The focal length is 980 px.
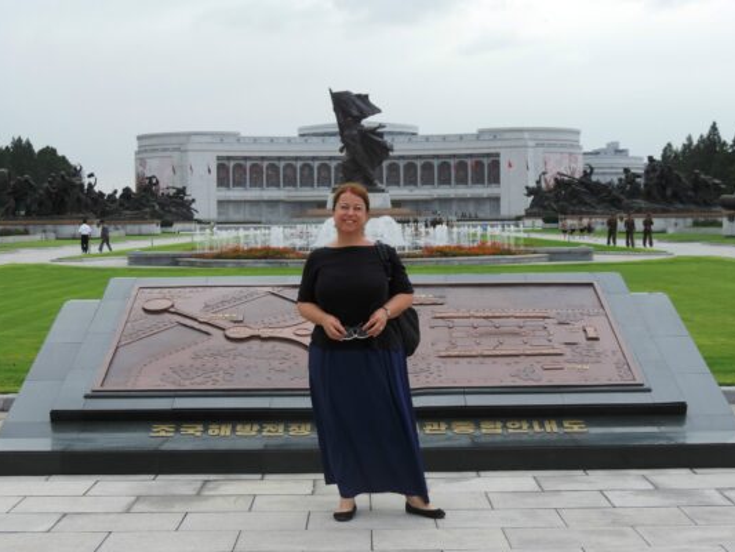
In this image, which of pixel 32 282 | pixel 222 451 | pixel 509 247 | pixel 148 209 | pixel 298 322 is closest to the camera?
pixel 222 451

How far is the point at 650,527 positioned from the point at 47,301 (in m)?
14.1

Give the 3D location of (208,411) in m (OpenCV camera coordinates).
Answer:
(-1.15, 0.99, 7.10)

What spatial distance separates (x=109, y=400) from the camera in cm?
724

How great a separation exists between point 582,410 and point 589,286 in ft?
5.46

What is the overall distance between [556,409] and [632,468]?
0.70 meters

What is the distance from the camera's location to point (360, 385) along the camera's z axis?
5.53 m

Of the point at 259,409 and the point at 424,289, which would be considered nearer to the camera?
the point at 259,409

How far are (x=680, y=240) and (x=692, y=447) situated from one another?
40.1m

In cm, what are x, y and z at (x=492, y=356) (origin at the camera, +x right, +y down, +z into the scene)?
(97, 62, 754)

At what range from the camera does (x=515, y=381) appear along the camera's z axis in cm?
729

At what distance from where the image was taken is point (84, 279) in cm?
2253

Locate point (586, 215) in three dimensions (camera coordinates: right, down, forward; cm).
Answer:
(1538, -421, 6876)

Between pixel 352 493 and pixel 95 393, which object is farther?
pixel 95 393

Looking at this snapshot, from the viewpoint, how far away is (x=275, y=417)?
23.5ft

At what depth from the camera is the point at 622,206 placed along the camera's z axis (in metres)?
63.1

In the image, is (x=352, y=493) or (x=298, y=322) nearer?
(x=352, y=493)

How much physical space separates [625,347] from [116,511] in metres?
4.04

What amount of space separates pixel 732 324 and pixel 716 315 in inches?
37.0

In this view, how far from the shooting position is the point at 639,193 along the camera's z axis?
65.2 metres

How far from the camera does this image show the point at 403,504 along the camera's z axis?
19.7 feet

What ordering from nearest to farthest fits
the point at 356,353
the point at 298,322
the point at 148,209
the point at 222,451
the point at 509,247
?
the point at 356,353, the point at 222,451, the point at 298,322, the point at 509,247, the point at 148,209

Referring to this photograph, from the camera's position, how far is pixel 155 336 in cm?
784
